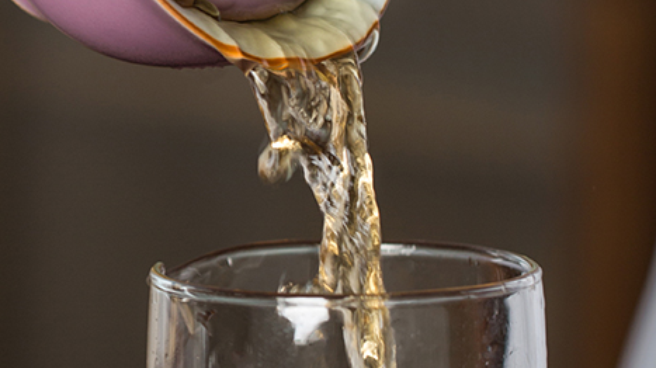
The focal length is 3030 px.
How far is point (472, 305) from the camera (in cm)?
48.6
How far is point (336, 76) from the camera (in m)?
0.51
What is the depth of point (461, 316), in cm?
48.4
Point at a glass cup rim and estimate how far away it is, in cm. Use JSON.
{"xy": [389, 297], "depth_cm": 47.7}
